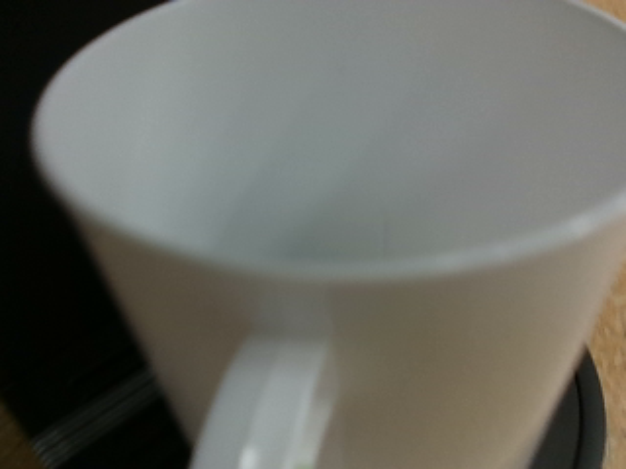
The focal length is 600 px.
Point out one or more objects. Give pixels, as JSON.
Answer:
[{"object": "cup", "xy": [333, 215]}]

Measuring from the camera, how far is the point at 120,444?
0.413 ft

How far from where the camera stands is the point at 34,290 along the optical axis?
0.131 m

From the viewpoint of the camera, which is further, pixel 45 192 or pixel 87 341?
pixel 87 341

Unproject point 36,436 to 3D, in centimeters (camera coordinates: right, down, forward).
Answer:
(-6.1, 4.3, 12.9)

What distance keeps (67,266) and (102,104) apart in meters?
0.066

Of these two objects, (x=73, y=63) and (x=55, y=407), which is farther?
(x=55, y=407)

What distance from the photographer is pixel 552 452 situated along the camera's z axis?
0.398ft

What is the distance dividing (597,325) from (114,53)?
157 mm

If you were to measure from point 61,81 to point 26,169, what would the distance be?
0.052 metres

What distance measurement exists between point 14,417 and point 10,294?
2.8 centimetres

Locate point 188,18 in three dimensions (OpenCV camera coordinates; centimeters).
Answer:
(-2.0, -3.2, 9.1)

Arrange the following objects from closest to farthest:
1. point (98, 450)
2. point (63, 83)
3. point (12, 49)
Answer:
point (63, 83), point (12, 49), point (98, 450)

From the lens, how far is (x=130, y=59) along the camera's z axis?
0.084m

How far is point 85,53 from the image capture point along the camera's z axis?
7.7 centimetres

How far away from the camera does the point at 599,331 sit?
0.179 meters

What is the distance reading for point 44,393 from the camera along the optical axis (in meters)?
0.135

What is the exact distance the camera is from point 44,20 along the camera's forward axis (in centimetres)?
10.5
